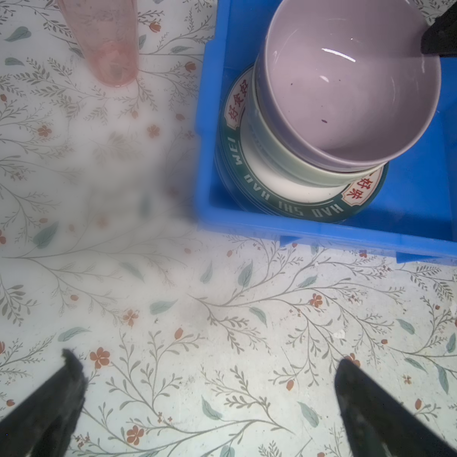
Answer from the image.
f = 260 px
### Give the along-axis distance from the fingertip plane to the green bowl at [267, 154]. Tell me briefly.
7.5 in more.

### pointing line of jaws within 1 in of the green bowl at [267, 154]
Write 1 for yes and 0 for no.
0

